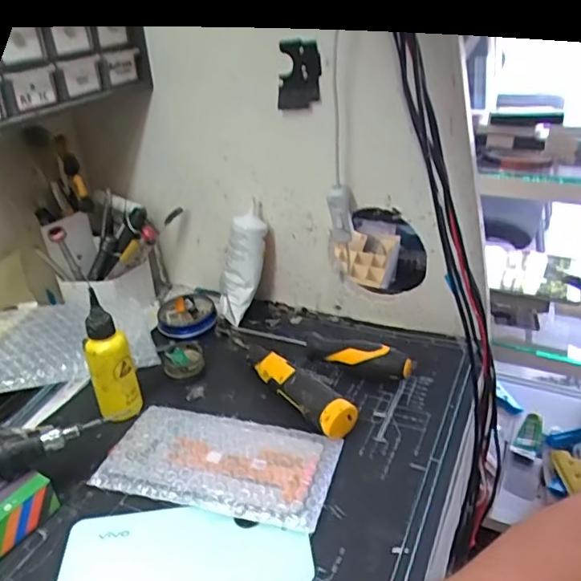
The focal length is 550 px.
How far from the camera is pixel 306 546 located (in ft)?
1.161

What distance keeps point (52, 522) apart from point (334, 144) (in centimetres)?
36.2

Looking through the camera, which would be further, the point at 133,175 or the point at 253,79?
the point at 133,175

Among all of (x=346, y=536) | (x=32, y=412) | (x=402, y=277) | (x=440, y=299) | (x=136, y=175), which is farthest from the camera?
(x=402, y=277)

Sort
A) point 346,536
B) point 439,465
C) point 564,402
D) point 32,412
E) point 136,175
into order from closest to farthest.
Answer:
point 346,536
point 439,465
point 32,412
point 136,175
point 564,402

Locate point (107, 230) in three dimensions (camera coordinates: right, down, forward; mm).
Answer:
(-191, -63, 572)

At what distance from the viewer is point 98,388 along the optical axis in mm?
452

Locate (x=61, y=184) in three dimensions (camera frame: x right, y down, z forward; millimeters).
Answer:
(-230, -106, 548)

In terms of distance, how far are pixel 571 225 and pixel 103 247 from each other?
2.931ft

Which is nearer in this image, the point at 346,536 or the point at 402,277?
the point at 346,536

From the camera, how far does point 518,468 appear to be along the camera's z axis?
0.990 metres

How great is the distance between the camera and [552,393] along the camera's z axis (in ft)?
3.830

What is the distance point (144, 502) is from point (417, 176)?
1.055ft

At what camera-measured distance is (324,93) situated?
0.453 meters

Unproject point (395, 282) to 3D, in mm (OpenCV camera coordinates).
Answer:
(192, -15, 1000)

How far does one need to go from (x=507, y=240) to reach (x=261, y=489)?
4.383ft

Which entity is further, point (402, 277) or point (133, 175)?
point (402, 277)

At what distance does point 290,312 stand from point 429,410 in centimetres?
20.1

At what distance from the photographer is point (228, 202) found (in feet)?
1.875

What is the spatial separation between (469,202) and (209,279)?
314mm

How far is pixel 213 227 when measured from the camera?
596mm

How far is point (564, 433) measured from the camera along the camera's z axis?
1027 millimetres

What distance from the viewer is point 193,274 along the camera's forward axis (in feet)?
2.122
